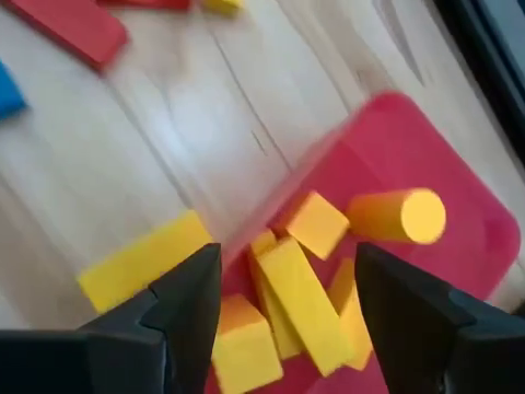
If the end effector travels 10 cm straight along where it's pointed, does it stop short of the yellow block @ x=127, y=271?
A. Yes
B. No
B. No
Please report the distance between the lens and the red tray @ x=386, y=153.
A. 7.3 cm
B. 24.7 cm
C. 11.0 cm
D. 16.5 cm
B. 24.7 cm
Which way is the red tray @ x=386, y=153 from the fingertips, left or right, and how far?
A. left: 8.2 cm
B. right: 8.2 cm
B. right: 8.2 cm
Move the end effector until it points at the yellow block @ x=127, y=271 — how far in each direction, sideways and vertical?
A. right: 8.1 cm and up: 5.3 cm
B. left: 8.1 cm and up: 5.3 cm
C. left: 8.1 cm and down: 5.3 cm
D. right: 8.1 cm and down: 5.3 cm
C. left: 8.1 cm and down: 5.3 cm
Before grasping the red block @ x=73, y=21, what lateral and vertical alignment move is needed?
A. left: 11.2 cm and up: 7.9 cm
B. right: 11.2 cm and down: 7.9 cm
C. right: 11.2 cm and up: 7.9 cm
D. left: 11.2 cm and down: 7.9 cm
A. left: 11.2 cm and up: 7.9 cm
How far should the end effector advance along its axis to be level with the red block @ x=73, y=21?
A. 12.6 cm
B. 8.9 cm
C. 25.1 cm
D. 17.7 cm
A. 12.6 cm
